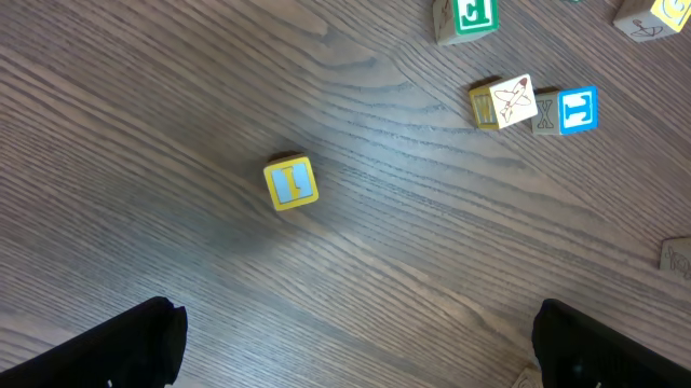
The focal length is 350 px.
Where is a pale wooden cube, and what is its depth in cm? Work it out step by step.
Position in the image: (466, 17)
Endpoints: (434, 22), (498, 22)
Span in the image = 498 − 434 = 64 px
Physical span ≈ 4.1 cm
Distance from the camera = focal length × physical span ÷ span in the image = 350 × 4.1 ÷ 64 = 22.4 cm
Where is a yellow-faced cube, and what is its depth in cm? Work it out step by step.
Position in the image: (288, 176)
Endpoints: (284, 159), (297, 204)
Span in the image = √((297 − 284)² + (204 − 159)²) = 47 px
Physical span ≈ 3.1 cm
Distance from the camera = focal length × physical span ÷ span in the image = 350 × 3.1 ÷ 47 = 23.1 cm
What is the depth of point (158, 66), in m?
0.228
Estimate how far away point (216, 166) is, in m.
0.246
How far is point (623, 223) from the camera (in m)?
0.306
